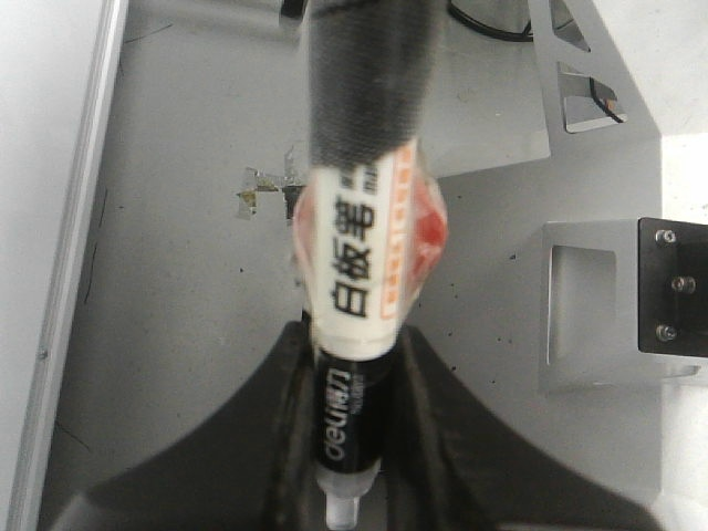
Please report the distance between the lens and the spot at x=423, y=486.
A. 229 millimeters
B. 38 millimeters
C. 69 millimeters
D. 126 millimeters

C.

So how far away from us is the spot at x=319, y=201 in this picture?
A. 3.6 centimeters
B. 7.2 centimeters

B.

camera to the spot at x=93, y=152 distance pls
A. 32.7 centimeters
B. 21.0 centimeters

A.

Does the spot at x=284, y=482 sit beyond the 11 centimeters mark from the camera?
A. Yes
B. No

B.

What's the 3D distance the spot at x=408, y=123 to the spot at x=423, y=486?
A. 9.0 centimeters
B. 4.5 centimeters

B.

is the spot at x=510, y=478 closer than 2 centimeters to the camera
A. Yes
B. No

B.

